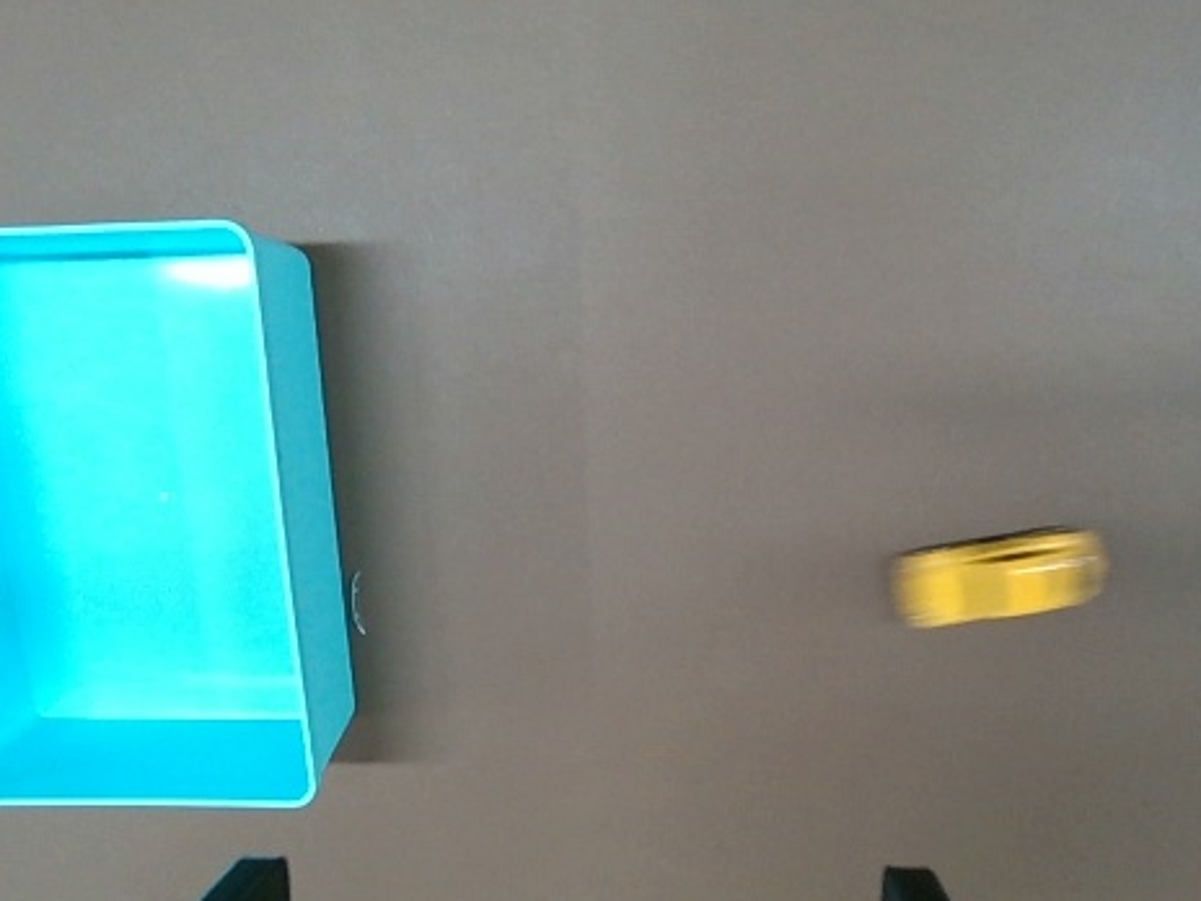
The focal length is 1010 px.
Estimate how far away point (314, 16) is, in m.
0.559
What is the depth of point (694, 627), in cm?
64.1
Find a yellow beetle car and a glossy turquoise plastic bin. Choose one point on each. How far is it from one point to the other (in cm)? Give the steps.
Yellow beetle car: pixel (1036, 570), depth ≈ 59.2 cm
Glossy turquoise plastic bin: pixel (76, 415), depth ≈ 62.4 cm
Gap across the image ≈ 59.6 cm
Depth gap = 62.4 - 59.2 = 3.2 cm
Straight-line distance = sqrt(gap across the image^2 + depth gap^2) = sqrt(59.6^2 + 3.2^2) = 59.7 cm
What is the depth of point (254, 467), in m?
0.628
